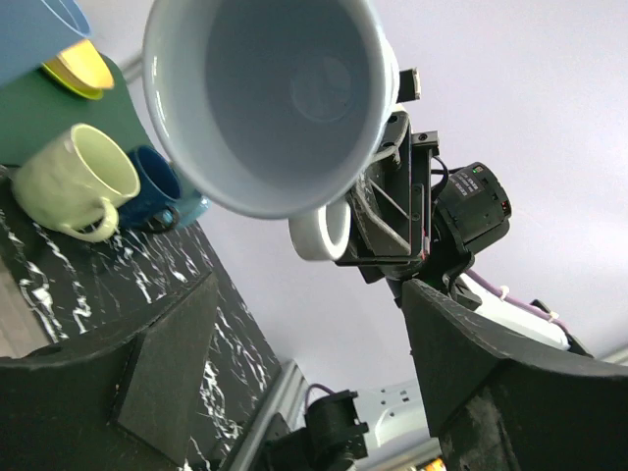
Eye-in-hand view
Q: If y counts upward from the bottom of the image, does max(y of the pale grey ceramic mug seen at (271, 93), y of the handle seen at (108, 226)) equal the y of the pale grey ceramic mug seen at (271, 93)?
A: Yes.
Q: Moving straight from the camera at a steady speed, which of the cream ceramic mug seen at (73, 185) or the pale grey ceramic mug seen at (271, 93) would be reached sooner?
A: The pale grey ceramic mug.
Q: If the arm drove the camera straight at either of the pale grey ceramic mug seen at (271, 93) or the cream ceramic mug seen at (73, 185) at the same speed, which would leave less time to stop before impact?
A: The pale grey ceramic mug.
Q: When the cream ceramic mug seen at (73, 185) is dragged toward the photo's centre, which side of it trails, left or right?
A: Left.
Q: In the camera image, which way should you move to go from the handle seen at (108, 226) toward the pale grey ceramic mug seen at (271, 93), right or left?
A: Right.
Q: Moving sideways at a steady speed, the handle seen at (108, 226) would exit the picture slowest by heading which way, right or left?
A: Right.
